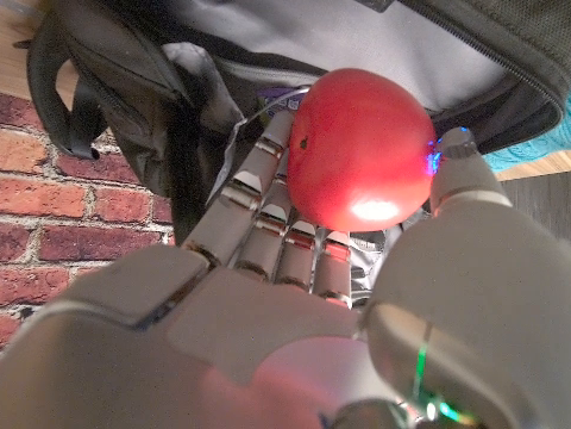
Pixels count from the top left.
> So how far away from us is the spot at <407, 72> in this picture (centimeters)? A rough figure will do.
22 cm
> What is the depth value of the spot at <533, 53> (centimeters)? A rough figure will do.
12 cm
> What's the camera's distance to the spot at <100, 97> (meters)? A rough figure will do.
0.21 m
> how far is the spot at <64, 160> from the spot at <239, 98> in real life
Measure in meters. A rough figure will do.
0.45 m
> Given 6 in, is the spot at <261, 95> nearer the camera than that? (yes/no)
no
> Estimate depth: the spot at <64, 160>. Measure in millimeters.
536 mm
